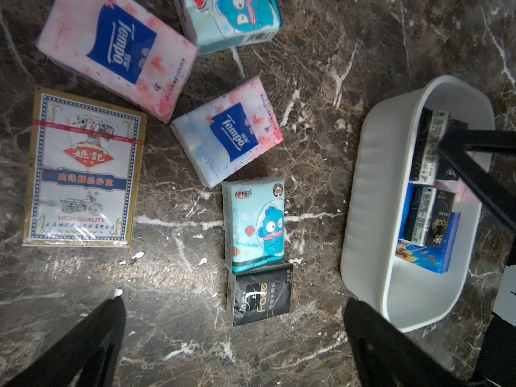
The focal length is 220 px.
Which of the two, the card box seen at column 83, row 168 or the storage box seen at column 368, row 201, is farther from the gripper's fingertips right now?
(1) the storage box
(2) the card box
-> (1) the storage box
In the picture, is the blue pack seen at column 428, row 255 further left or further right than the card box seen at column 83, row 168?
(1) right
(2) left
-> (1) right
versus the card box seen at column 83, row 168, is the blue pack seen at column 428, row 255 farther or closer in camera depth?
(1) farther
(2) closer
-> (1) farther
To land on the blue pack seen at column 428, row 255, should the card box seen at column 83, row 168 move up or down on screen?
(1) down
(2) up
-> (1) down
